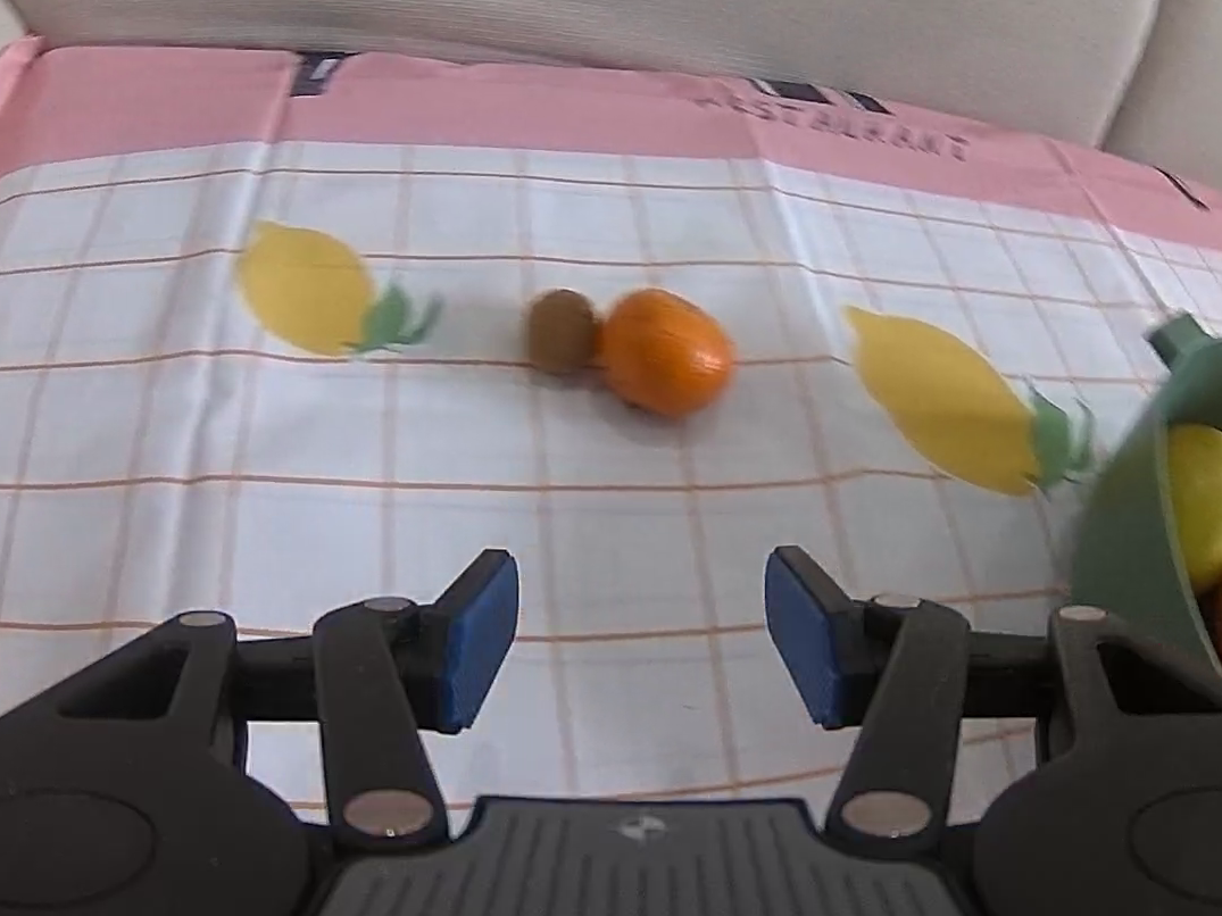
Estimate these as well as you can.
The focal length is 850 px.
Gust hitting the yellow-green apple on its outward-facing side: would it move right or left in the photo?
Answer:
Left
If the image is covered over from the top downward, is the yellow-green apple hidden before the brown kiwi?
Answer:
No
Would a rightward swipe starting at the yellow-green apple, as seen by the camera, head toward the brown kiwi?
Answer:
No
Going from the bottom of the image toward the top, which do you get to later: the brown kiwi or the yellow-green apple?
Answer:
The brown kiwi
